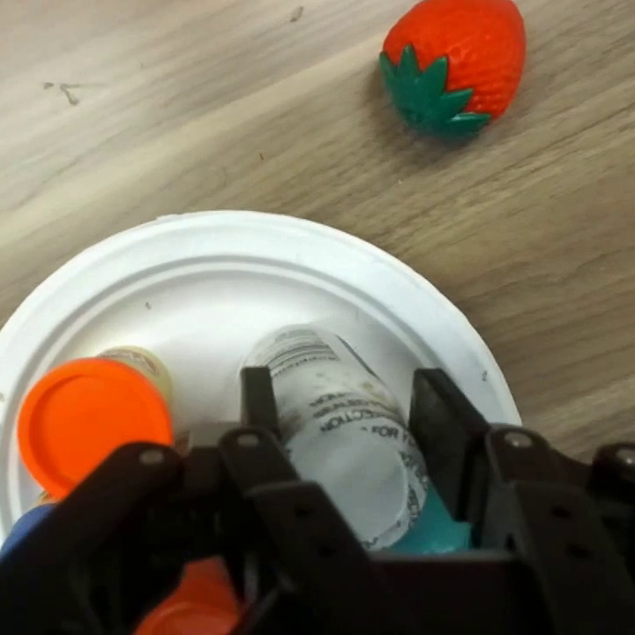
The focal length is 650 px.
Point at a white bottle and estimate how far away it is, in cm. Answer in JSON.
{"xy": [344, 429], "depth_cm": 15.6}
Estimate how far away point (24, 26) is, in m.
0.243
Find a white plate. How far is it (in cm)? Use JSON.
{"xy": [242, 234], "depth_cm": 23.1}
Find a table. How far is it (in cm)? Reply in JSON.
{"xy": [631, 220], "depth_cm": 24.0}
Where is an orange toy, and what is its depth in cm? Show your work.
Location: (462, 63)
Edge pixels: (379, 69), (522, 69)
Apparent span = 522 - 379 = 143 px
Actual span: about 4.3 cm
Distance = focal length * actual span / apparent span = 650 * 4.3 / 143 = 19.5 cm
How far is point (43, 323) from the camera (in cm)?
24.3
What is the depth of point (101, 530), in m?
0.098
